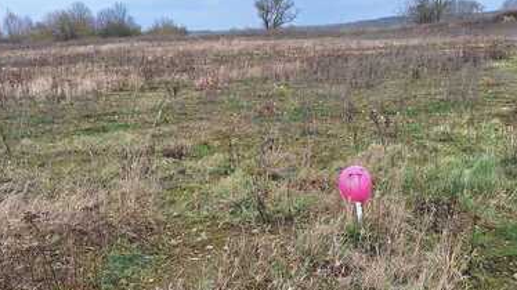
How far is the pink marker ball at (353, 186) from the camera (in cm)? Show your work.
Opposite edges: (355, 165), (355, 203)
Physical size ≈ 26.1 cm
Size in pixels = 203 - 165 = 38 px
Focal length ≈ 490 px
Depth = focal length · physical size / size in pixels = 490 · 26.1 / 38 = 336.6 cm
